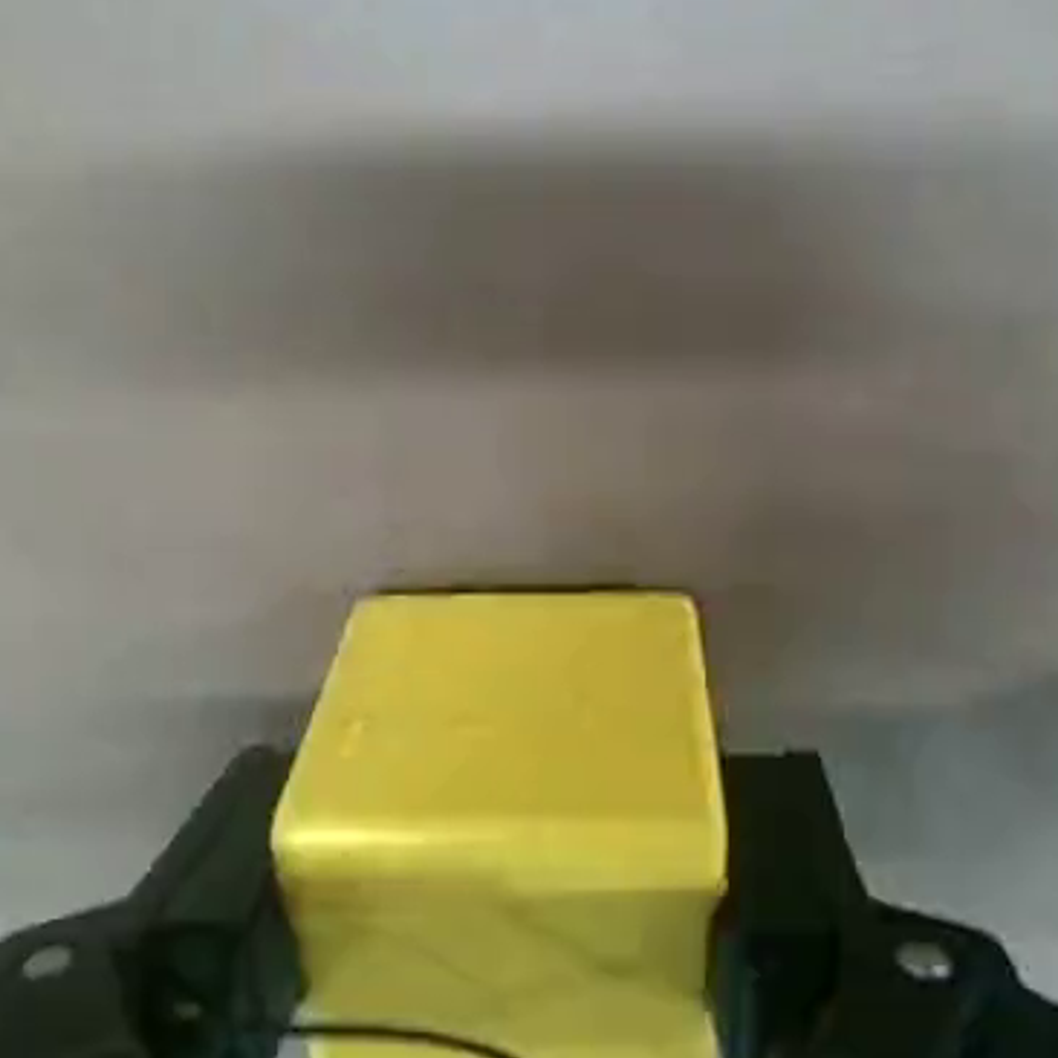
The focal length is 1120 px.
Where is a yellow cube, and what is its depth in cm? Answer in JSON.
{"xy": [504, 810], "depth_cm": 11.5}
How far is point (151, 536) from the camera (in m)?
0.17
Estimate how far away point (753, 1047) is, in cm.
10.8
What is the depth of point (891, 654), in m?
0.17
